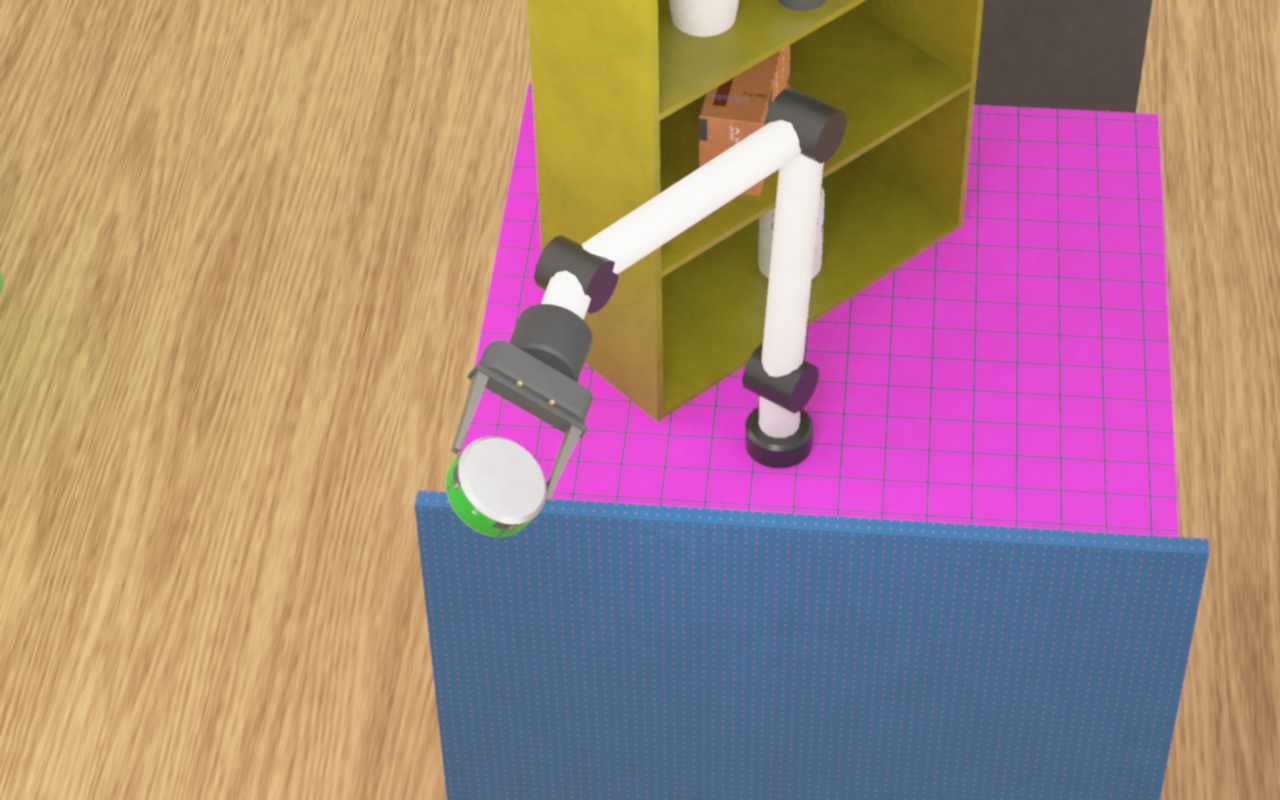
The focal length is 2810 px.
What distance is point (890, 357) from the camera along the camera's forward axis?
3040mm

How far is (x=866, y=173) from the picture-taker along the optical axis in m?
3.235

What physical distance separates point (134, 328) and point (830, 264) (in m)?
1.553

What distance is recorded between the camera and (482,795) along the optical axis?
3088 millimetres

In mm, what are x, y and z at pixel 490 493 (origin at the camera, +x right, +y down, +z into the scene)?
(-129, 81, 2423)

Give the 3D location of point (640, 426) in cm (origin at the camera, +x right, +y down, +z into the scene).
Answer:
(0.1, 2.8, 297.5)

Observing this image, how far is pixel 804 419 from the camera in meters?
2.930

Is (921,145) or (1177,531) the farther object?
(921,145)

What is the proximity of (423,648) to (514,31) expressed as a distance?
1.350 metres

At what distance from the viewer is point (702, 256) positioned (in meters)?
3.143

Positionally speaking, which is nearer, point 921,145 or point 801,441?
point 801,441

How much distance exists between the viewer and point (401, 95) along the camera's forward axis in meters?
4.701

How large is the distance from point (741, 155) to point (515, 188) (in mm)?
651

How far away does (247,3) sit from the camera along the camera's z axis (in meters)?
4.879

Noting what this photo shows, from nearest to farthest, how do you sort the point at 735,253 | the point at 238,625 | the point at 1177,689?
the point at 1177,689 < the point at 735,253 < the point at 238,625

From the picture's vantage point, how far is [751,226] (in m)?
3.176

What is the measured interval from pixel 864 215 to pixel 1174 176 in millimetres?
1484

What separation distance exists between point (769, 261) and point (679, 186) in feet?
1.563

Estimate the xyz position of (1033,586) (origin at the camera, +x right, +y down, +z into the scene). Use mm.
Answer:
(384, 182, 2747)

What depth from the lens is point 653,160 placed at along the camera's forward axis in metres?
2.712

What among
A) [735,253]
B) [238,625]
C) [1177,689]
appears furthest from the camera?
[238,625]

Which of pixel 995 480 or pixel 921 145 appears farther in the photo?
pixel 921 145

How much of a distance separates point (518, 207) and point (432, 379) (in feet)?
3.469
